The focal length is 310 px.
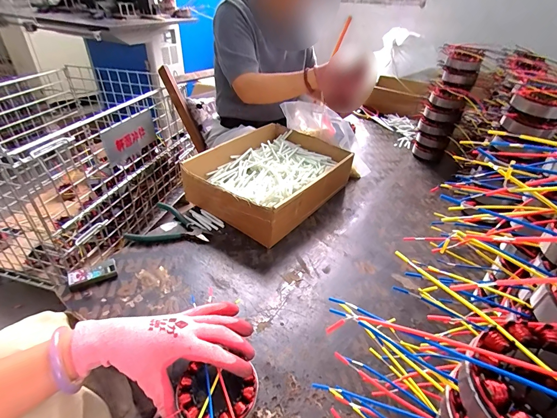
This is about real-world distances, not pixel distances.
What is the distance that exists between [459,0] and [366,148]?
1282 mm

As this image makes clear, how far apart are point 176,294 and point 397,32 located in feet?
4.852

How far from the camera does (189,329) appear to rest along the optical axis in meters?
0.355

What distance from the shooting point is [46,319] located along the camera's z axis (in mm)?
406

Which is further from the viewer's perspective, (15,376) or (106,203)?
(106,203)

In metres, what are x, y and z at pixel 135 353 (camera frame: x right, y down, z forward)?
(-0.150, 0.152, 0.328)

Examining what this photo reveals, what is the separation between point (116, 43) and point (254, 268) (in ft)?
5.186

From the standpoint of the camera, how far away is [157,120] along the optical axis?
131.8 centimetres

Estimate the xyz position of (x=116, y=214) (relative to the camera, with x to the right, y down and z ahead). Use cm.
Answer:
(-57.7, 2.1, 111.0)

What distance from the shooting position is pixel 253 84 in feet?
2.875

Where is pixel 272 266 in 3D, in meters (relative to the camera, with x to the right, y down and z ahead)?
(-0.011, 0.099, 0.538)

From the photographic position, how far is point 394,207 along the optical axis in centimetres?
70.0

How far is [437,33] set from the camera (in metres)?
1.692

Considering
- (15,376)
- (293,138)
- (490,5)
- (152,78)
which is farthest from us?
(490,5)

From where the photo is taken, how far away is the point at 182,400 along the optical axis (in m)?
0.329

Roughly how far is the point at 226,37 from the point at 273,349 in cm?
80.6

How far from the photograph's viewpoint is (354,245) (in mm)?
591

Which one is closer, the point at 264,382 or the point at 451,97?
the point at 264,382

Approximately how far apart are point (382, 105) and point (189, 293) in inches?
39.60

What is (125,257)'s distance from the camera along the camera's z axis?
0.527 metres

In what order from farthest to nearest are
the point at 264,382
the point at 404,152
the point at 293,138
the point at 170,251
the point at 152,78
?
the point at 152,78 > the point at 404,152 > the point at 293,138 > the point at 170,251 > the point at 264,382

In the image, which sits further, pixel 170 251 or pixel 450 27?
pixel 450 27

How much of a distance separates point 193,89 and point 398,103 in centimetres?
109.3
